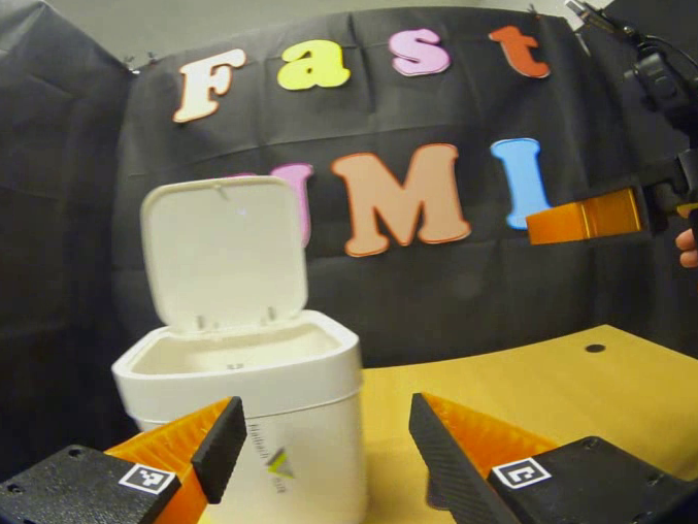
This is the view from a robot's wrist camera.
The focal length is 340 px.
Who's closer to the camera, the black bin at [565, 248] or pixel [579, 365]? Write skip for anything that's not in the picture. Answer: skip
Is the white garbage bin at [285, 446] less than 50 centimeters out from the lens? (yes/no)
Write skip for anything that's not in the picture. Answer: Yes
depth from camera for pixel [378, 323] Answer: 79.4 centimeters
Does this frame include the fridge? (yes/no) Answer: No
